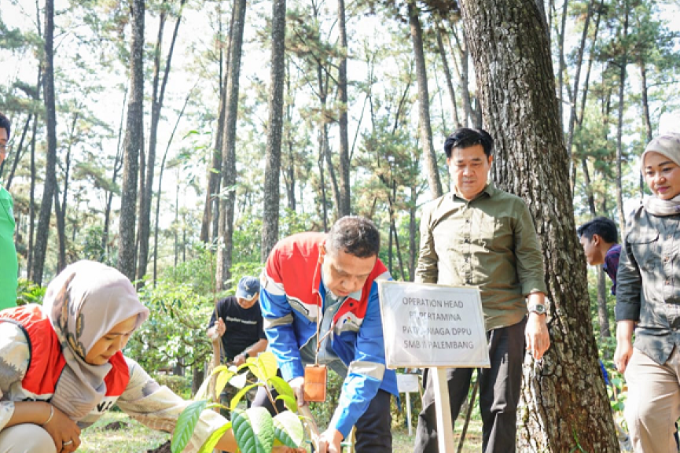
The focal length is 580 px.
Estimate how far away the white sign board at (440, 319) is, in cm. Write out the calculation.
Edge pixels: (381, 322), (484, 322)
Actual size ≈ 34.9 cm
Size in the image = 484 − 381 = 103 px
Distance from the camera = focal length × actual size ÷ size in the image = 580 × 34.9 ÷ 103 = 196.5 cm
